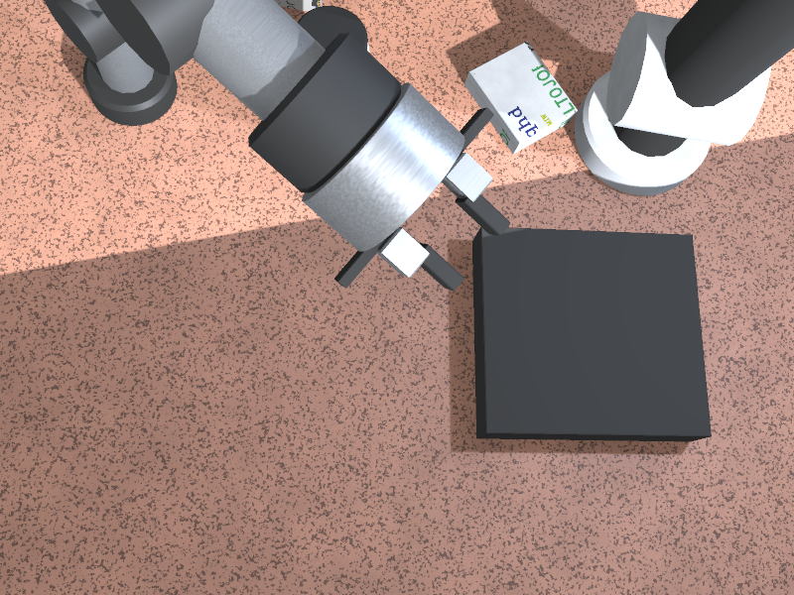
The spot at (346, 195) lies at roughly 40.9 centimeters from the camera.
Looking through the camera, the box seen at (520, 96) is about 82.3 centimeters away.
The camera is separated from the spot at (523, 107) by 82.0 centimeters.
